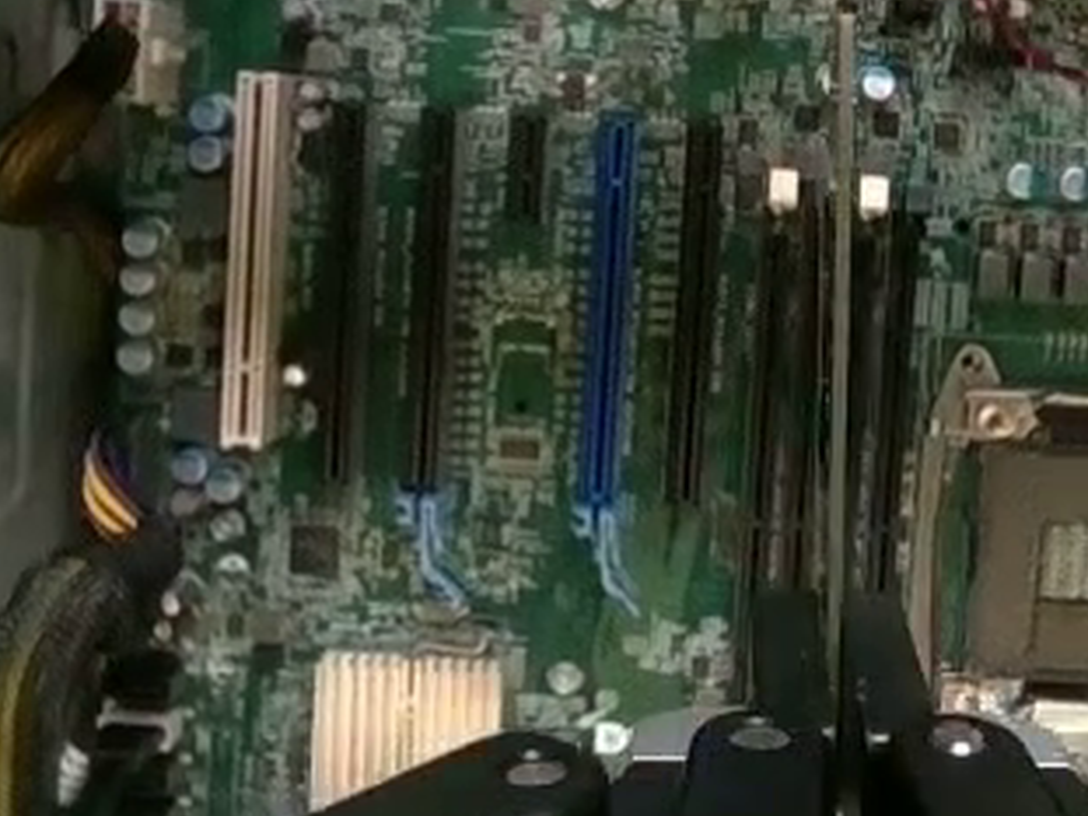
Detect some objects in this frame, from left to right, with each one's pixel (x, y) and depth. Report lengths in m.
1. white PCI slot: [264, 103]; 0.320 m
2. black RAM slot: [341, 320]; 0.323 m
3. beige heatsink: [379, 716]; 0.326 m
4. black RAM slot: [432, 302]; 0.324 m
5. black RAM slot: [526, 131]; 0.322 m
6. blue expansion slot: [599, 506]; 0.327 m
7. black RAM slot: [701, 211]; 0.326 m
8. black RAM slot: [767, 534]; 0.328 m
9. black RAM slot: [809, 309]; 0.328 m
10. black RAM slot: [886, 267]; 0.327 m

